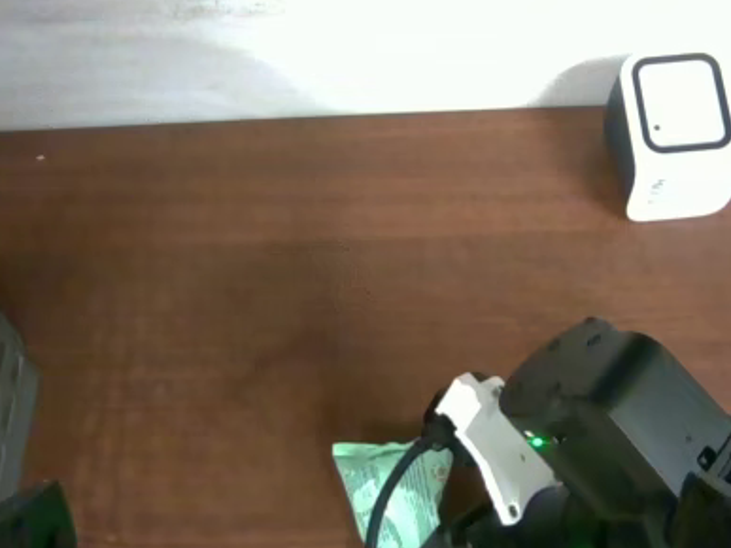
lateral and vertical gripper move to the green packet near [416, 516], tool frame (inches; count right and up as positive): [+1, -9]
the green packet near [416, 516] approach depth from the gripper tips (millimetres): 226
